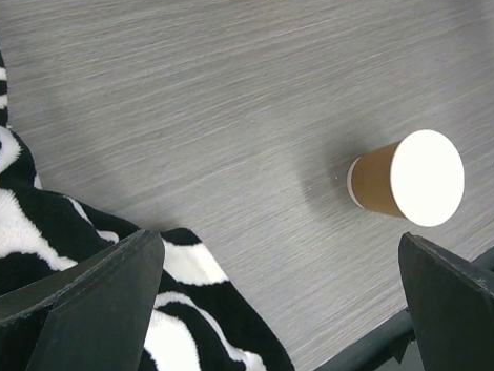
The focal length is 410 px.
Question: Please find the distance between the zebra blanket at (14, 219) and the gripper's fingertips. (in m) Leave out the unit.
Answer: 0.145

